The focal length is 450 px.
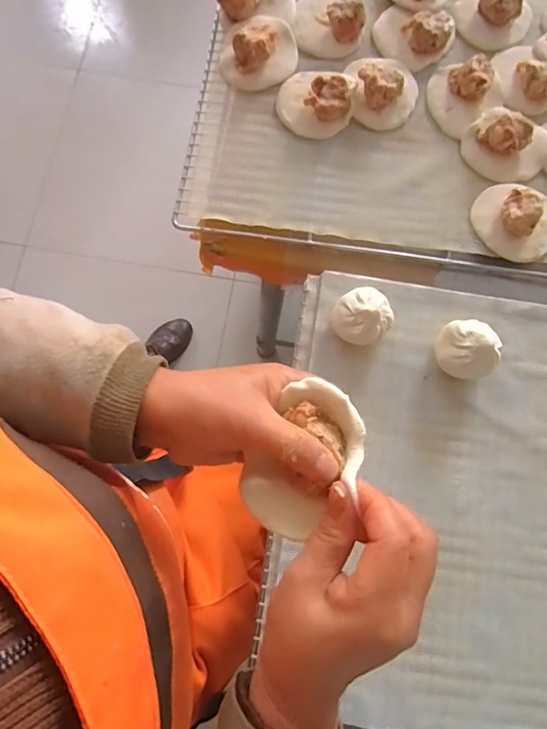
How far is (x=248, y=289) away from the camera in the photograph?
131.0cm

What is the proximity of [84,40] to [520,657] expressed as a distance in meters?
1.898

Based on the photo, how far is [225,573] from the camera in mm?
471

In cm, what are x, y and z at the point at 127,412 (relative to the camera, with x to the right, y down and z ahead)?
(-8.1, 2.6, 25.1)

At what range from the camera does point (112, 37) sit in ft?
4.843

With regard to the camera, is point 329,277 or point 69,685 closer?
point 69,685

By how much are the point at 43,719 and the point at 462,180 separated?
55.3 centimetres

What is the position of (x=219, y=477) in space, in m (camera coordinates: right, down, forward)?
(-0.067, 0.138, 0.560)

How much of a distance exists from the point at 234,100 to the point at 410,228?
0.254 meters

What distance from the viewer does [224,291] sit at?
1305mm

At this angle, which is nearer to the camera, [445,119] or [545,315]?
[545,315]

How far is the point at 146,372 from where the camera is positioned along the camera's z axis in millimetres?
266

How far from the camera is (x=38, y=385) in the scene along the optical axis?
24.9cm

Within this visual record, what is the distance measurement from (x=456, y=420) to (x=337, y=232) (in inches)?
8.96

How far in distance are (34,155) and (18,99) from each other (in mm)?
164

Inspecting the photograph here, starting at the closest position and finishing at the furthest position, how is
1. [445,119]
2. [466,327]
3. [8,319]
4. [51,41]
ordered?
[8,319] < [466,327] < [445,119] < [51,41]

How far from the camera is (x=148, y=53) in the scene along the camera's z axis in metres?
1.454

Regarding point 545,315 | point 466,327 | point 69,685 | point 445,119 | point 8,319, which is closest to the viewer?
point 69,685

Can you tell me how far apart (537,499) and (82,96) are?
166.5 centimetres

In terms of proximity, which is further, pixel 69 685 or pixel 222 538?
pixel 222 538

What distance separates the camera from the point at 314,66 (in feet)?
1.711

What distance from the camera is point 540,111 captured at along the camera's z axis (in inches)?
20.25

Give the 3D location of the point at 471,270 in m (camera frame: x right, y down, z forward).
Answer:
(0.215, -0.102, 0.495)
